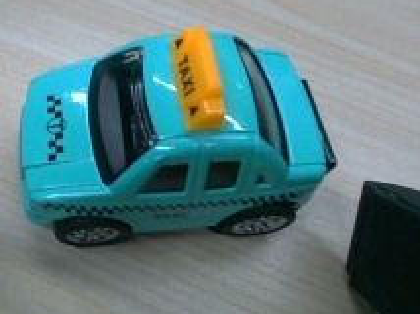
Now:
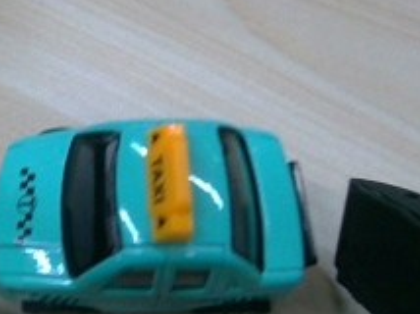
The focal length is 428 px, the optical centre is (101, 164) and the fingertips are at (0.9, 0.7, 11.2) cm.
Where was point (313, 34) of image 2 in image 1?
out of view
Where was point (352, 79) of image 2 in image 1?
[342, 22]
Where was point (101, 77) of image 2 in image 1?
[107, 33]
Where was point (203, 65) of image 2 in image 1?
[203, 18]
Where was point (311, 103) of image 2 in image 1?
[307, 44]
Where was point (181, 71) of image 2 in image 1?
[183, 24]
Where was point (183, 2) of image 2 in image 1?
out of view
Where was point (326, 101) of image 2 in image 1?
[321, 42]
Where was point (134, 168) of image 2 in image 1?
[160, 73]
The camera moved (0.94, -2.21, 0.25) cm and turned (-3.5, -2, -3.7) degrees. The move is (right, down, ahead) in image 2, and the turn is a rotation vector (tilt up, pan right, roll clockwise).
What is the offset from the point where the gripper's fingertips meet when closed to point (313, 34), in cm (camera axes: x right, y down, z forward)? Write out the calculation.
Same point in image 1: out of view, so can't triangulate
Estimated depth ≈ 13.0 cm
Right of the camera = (x − centre x) × depth / focal length = (313 − 101) × 13.0 / 428 = 6.4 cm
Down from the camera = (y − centre y) × depth / focal length = (34 − 164) × 13.0 / 428 = -3.9 cm
From the fingertips = (right, down, depth) − fingertips = (6.4, -3.9, 13.0) − (0.9, 0.7, 11.2) = (5.5, -4.6, 1.8) cm
Between the fingers? no
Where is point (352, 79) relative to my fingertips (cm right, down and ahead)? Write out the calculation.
Same point in image 1: (342, 22)
Lens distortion: small
Without the rotation = (342, 22) rotated by (3.5, 2, 3.7) degrees = (378, 6)
Disparity in y = 6 − 79 = -73 px
Pixels from centre = 6 − 164 = -158 px
Depth = (focal length × move down − pixels from centre × move ahead) / disparity = (428 × (-2.21) − (-158) × 0.25) / (-73) = (-945.88 − (-39.5)) / (-73) = -906.38 / (-73) = 12.4 cm
Right of the camera = (x − centre x) × depth / focal length = (352 − 101) × 12.4 / 428 = 7.3 cm
Down from the camera = (y − centre y) × depth / focal length = (79 − 164) × 12.4 / 428 = -2.5 cm
From the fingertips = (right, down, depth) − fingertips = (7.3, -2.5, 12.4) − (0.9, 0.7, 11.2) = (6.4, -3.2, 1.2) cm
Between the fingers? no
